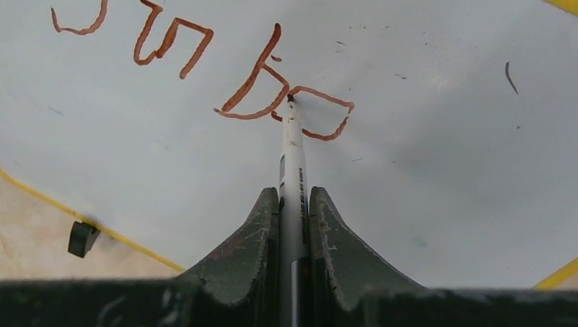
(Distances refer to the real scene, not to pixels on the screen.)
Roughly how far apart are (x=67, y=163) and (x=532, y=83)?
0.906 ft

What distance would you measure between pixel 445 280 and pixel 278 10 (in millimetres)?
162

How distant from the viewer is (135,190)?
0.927 ft

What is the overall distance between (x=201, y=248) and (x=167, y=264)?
50 millimetres

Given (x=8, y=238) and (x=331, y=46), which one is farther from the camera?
(x=8, y=238)

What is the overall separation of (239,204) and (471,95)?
144 mm

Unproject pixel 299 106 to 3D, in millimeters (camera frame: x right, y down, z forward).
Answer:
(5, -25, 189)

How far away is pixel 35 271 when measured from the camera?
367 millimetres

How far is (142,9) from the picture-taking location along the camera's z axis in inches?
7.37

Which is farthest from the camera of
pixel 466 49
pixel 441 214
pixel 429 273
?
pixel 429 273

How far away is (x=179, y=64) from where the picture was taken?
20.0 centimetres

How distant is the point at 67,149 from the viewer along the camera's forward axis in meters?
0.28

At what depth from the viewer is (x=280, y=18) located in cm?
16.5

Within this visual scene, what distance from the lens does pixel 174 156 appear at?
24.4 cm

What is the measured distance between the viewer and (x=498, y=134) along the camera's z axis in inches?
6.36

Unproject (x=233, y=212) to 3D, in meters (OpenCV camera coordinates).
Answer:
(-0.032, 0.029, 0.258)

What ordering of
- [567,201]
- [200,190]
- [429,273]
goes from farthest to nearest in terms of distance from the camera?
[200,190] → [429,273] → [567,201]

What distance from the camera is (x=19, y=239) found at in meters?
0.37

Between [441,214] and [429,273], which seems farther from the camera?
[429,273]

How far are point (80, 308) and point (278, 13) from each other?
14.7 cm

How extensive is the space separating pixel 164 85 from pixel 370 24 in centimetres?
10.8

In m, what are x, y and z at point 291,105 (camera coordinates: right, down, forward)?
(0.002, -0.026, 0.188)
